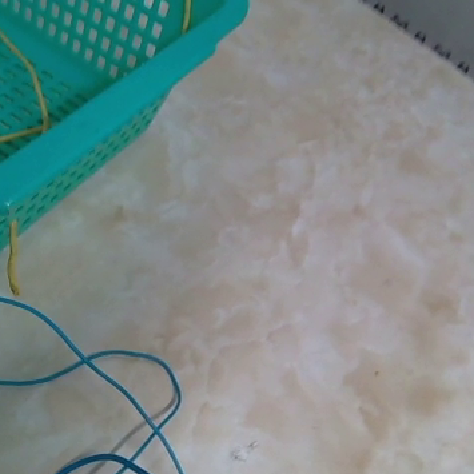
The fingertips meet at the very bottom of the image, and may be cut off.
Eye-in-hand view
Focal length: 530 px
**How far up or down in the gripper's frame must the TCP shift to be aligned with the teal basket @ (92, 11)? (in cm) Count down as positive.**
-7.3

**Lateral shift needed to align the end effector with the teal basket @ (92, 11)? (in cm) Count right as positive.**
-8.7

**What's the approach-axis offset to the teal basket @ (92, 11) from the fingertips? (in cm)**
29.9

